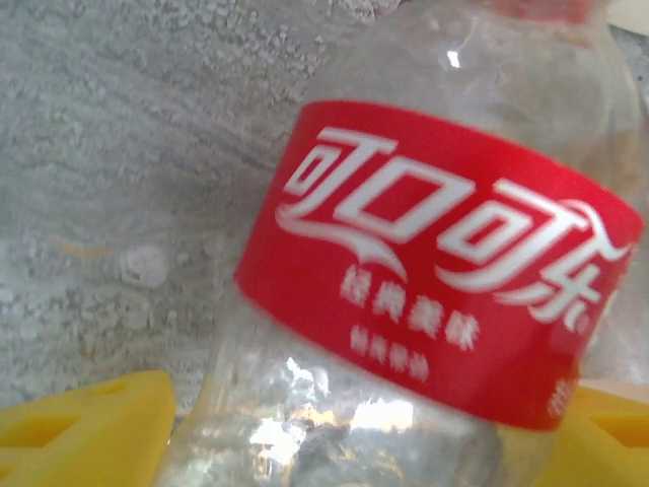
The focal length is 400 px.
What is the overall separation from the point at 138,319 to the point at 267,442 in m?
0.05

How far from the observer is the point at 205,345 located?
99 mm

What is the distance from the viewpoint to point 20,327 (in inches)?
3.47

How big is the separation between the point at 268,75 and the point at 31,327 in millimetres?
79

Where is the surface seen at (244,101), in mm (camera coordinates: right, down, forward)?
(-20, -33, 92)

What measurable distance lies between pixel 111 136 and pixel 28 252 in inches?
1.22

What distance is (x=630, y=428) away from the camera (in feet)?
0.23

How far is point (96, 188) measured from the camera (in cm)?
8.8

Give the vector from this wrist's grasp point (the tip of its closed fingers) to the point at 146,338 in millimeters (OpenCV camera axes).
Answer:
(-45, -12, 2)

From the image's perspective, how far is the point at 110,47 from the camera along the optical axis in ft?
0.28

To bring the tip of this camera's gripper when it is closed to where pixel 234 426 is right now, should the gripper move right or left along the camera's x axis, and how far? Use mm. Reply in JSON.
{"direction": "left", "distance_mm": 17}

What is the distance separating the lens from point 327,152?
62 mm

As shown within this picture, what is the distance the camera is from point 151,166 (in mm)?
90

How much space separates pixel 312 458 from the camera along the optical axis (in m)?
0.06

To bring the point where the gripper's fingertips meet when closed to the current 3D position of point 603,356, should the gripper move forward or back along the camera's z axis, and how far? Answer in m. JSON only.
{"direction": "forward", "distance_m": 0.040}

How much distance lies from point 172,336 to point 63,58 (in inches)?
2.57

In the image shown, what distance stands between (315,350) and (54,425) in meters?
0.05

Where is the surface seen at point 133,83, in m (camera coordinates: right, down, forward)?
(-0.043, -0.035, 0.086)

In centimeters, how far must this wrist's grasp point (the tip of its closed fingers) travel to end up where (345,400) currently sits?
3.8

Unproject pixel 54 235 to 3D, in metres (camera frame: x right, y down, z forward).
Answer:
(-0.061, -0.002, 0.087)

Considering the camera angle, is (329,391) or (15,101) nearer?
(329,391)

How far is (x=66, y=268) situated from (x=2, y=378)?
0.095 feet

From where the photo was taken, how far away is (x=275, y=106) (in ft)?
0.31

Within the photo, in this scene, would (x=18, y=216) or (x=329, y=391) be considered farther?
(x=18, y=216)
